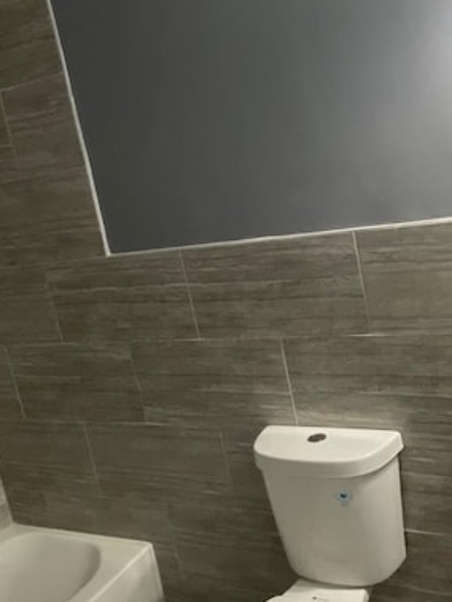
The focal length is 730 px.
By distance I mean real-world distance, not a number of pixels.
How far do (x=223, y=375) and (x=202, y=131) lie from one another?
0.68 meters

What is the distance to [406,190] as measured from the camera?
1.65 meters

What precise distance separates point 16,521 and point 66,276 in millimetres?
1038

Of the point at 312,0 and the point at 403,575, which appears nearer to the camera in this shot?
the point at 312,0

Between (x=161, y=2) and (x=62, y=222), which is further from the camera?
(x=62, y=222)

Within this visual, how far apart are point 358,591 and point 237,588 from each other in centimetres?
56

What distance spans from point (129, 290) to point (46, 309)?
1.16 feet

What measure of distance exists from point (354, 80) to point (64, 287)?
1.14 meters

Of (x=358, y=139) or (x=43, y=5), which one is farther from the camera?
(x=43, y=5)

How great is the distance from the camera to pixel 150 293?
2.16 meters

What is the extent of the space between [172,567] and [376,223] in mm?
1390

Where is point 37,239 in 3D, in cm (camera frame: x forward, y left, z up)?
(234, 57, 20)

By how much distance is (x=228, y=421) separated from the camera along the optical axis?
2.14 metres

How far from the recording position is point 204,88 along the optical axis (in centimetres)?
188

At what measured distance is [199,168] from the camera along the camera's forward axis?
1.96 m

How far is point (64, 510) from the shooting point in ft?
8.77

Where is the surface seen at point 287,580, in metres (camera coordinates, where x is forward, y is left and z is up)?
(2.22, -0.19, -0.82)

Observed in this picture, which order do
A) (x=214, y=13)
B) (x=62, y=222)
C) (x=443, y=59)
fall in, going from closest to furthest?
(x=443, y=59)
(x=214, y=13)
(x=62, y=222)

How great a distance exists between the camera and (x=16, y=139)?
7.41ft

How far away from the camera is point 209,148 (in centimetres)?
192

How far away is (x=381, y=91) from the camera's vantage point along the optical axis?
5.35 feet

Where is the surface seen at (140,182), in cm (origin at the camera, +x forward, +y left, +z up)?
(208, 23, 34)

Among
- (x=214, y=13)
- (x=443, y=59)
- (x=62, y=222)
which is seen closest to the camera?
(x=443, y=59)
